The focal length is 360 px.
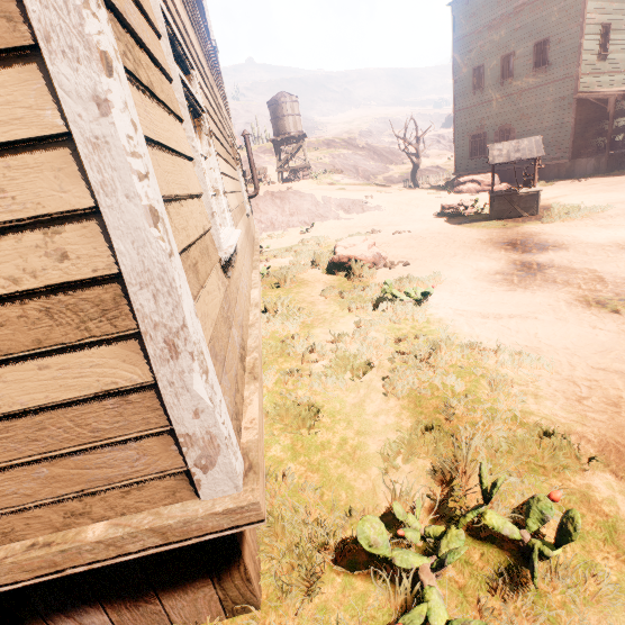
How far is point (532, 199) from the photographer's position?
1170 centimetres

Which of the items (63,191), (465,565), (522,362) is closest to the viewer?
(63,191)

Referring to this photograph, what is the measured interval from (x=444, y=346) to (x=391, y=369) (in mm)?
662

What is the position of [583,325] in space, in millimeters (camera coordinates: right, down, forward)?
(3455, 171, 4537)

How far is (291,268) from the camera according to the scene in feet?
32.6

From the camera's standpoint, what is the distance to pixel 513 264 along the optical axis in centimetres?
740

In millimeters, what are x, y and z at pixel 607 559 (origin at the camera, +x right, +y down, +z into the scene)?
(1687, 1412, 1988)

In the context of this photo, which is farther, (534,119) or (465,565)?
(534,119)

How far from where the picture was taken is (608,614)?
172 centimetres

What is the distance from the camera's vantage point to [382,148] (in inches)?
2088

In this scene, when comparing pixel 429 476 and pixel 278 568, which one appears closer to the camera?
pixel 278 568

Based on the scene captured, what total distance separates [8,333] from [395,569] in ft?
7.47

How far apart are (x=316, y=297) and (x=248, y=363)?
4.81 metres

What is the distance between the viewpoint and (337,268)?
8890mm

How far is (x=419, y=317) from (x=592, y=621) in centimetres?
396

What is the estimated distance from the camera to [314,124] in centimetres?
7576

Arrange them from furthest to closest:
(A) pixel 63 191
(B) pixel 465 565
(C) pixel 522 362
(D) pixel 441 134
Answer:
(D) pixel 441 134
(C) pixel 522 362
(B) pixel 465 565
(A) pixel 63 191

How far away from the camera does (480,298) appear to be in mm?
5965

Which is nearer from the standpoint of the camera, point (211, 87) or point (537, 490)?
point (537, 490)

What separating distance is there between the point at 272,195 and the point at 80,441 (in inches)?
743

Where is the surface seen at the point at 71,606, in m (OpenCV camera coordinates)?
(-1.25, 1.53, 1.82)

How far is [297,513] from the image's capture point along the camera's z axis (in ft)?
8.01

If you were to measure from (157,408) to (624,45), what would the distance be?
29.6 meters
